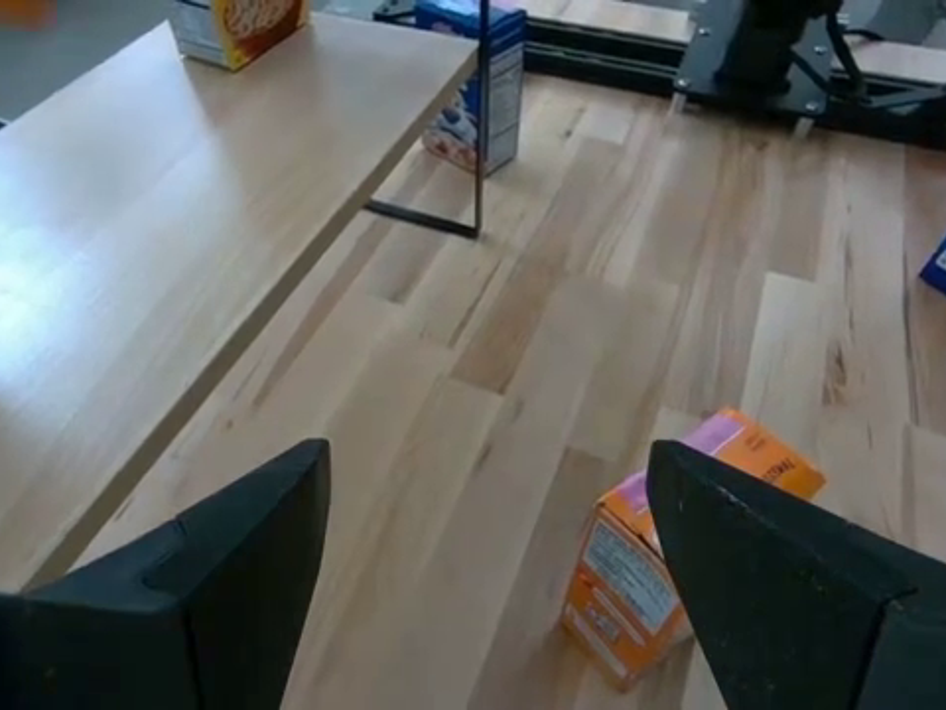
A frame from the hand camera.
Prompt: Should the gripper go down or up in the frame to narrow its gap to the yellow cereal box at (253,30)?
[A] down [B] up
Response: B

Prompt: which way sideways does the yellow cereal box at (253,30) need to go in the picture to line up with the gripper?
[A] right [B] left
Response: A

